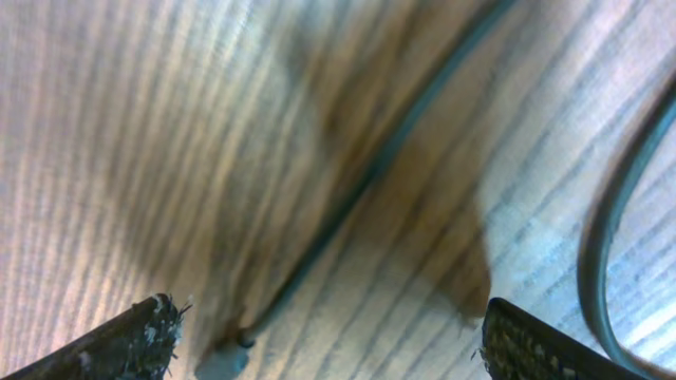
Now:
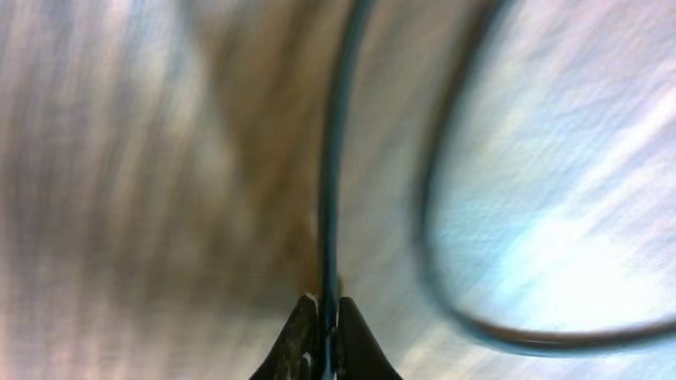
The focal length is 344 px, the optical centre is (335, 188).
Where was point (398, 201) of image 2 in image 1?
[573, 228]
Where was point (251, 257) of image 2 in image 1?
[417, 273]
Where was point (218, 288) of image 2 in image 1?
[380, 300]
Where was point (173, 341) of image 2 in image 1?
[330, 345]
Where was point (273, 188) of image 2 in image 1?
[449, 210]
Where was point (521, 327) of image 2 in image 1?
out of view
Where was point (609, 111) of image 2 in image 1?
out of view
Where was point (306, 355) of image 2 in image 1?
on the gripper
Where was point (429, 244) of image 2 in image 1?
[599, 272]
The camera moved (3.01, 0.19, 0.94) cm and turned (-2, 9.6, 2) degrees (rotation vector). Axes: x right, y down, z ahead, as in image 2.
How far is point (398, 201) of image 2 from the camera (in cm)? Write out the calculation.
In image 1: (573, 228)
Lens distortion: small
Corrected for the turn = (573, 228) rotated by (2, -9.6, -2) degrees = (496, 206)
Shift in x = 496 - 398 = 98 px
Pixels from centre = 496 - 335 = 161 px
Depth = (focal length * move right - pixels from centre * move ahead) / shift = (344 * 3.01 - 161 * 0.94) / 98 = (1035.44 - 151.34) / 98 = 884.1 / 98 = 9.0 cm
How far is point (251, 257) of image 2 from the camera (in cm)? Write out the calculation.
In image 1: (417, 273)
Lens distortion: small
Corrected for the turn = (417, 273) rotated by (2, -9.6, -2) degrees = (360, 257)
Shift in x = 360 - 251 = 109 px
Pixels from centre = 360 - 335 = 25 px
Depth = (focal length * move right - pixels from centre * move ahead) / shift = (344 * 3.01 - 25 * 0.94) / 109 = (1035.44 - 23.5) / 109 = 1011.94 / 109 = 9.3 cm
